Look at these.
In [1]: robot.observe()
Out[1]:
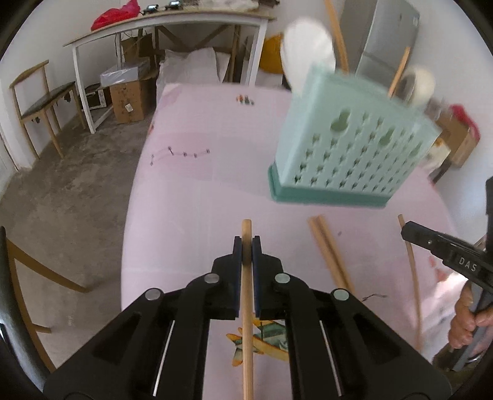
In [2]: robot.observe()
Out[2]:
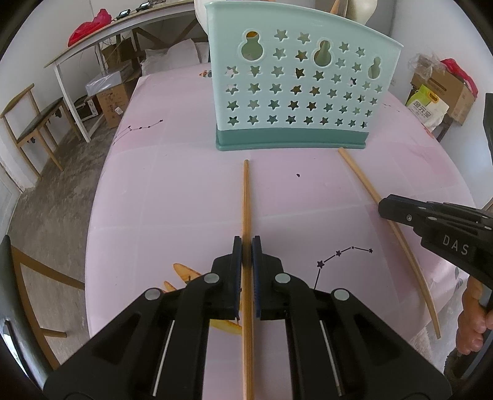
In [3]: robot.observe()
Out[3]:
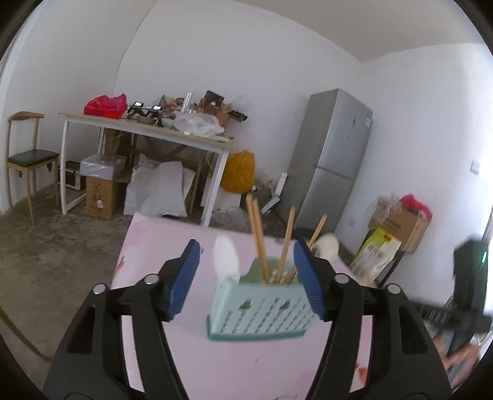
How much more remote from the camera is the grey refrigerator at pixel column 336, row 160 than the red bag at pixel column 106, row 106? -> 972 millimetres
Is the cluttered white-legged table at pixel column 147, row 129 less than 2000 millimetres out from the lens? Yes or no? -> yes
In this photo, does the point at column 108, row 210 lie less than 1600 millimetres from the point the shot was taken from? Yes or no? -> yes
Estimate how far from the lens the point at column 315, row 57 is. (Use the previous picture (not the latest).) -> 112 millimetres
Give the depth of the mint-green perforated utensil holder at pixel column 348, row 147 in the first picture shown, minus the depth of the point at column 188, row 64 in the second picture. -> -927 millimetres
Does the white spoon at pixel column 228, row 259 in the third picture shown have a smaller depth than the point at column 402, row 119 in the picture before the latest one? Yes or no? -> yes
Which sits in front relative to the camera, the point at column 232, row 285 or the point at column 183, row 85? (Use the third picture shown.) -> the point at column 232, row 285
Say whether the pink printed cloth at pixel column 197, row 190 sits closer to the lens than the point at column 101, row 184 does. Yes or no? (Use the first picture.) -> yes
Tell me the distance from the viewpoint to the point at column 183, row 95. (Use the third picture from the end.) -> 345 millimetres
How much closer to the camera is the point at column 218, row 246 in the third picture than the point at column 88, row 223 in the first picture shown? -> 377 millimetres
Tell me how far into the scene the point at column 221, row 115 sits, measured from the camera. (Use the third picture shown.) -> 1741 millimetres
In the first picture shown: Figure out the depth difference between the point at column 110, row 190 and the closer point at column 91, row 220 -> 105 millimetres
